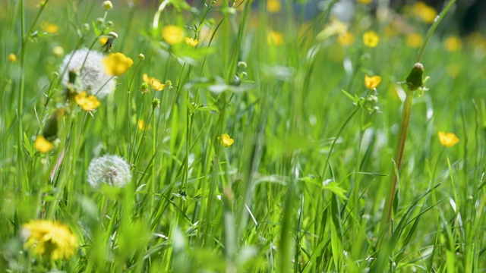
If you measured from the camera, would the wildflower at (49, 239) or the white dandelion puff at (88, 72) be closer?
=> It's the wildflower.
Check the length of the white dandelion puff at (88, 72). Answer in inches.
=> It measures roughly 1.9 inches.
